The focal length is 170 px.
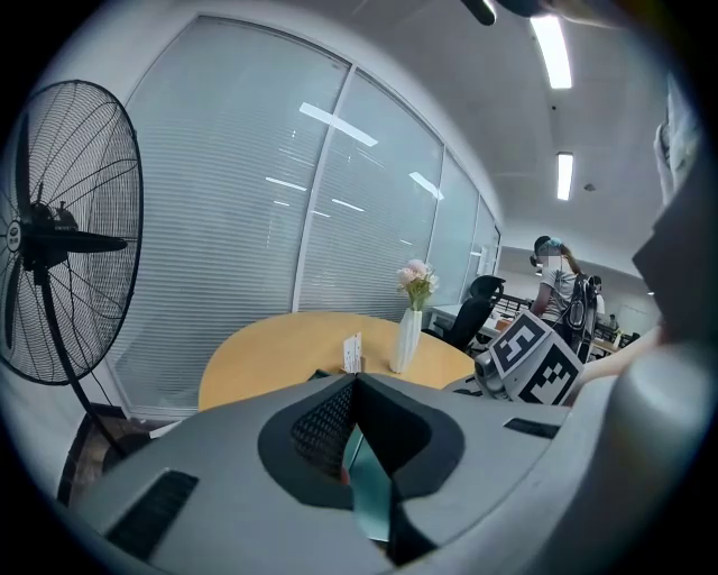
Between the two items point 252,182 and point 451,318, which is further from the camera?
point 451,318

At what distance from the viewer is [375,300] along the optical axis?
1.220 m

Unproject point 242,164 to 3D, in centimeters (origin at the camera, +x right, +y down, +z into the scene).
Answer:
(-52.6, -55.4, 56.9)

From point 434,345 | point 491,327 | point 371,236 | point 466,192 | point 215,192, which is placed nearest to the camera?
point 215,192

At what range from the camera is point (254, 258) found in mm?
712

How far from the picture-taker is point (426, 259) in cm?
149.4

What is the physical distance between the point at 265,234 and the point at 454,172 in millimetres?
1957

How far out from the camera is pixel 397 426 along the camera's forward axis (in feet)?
0.199

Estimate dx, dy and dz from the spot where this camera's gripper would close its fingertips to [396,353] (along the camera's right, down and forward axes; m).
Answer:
(0.109, 0.156, 0.408)

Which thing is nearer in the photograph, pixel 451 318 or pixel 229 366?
pixel 229 366

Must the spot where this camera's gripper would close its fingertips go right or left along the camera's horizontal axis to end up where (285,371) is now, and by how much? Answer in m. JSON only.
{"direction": "left", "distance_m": 0.214}

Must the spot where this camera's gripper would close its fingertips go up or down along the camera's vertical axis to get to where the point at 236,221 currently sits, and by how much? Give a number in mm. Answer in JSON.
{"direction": "up", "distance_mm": 347}

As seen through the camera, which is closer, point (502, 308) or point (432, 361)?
point (432, 361)

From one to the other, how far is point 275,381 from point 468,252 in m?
2.524

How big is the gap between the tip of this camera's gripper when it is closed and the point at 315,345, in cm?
52.8

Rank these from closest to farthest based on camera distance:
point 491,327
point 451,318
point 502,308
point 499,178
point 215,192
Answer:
1. point 215,192
2. point 491,327
3. point 451,318
4. point 499,178
5. point 502,308

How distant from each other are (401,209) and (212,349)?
145.5 centimetres

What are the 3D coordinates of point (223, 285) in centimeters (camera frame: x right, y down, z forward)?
(-62.4, -1.0, 65.4)

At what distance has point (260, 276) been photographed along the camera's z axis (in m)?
0.748

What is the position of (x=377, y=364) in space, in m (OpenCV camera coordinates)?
(0.059, 0.261, 0.547)

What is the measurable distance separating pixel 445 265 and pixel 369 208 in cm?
118.6

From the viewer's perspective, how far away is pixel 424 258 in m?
1.469

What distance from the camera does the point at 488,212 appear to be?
2355mm

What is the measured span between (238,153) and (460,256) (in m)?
2.306

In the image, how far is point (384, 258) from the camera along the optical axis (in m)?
1.177

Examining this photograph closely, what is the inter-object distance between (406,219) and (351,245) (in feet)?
1.757

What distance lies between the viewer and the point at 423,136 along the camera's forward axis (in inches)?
44.51
